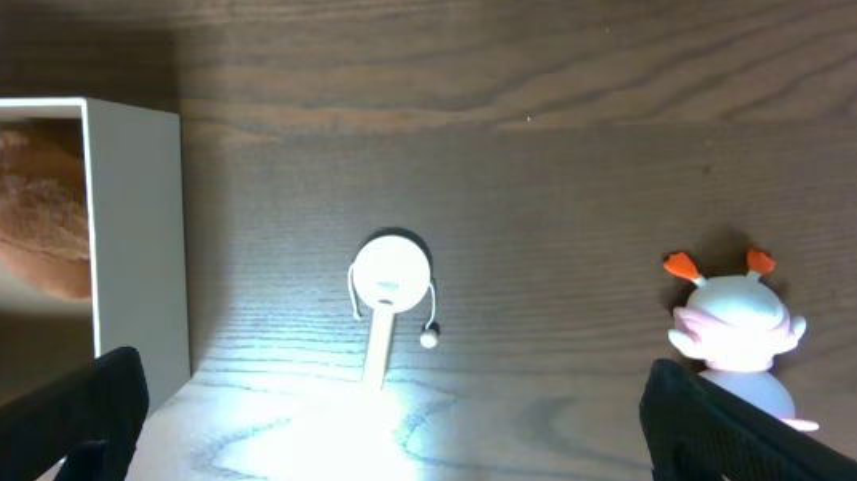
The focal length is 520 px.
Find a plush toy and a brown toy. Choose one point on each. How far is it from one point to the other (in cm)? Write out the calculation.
Plush toy: pixel (737, 328), depth ≈ 29.5 cm
Brown toy: pixel (27, 178), depth ≈ 28.1 cm
Difference in the image plane ≈ 40.7 cm
Depth difference = 29.5 − 28.1 = 1.4 cm
Straight-line distance = √(difference in the image plane² + depth difference²) = √(40.7² + 1.4²) = 40.7 cm
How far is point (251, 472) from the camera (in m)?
0.368
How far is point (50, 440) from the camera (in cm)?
7.1
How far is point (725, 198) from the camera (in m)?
0.328
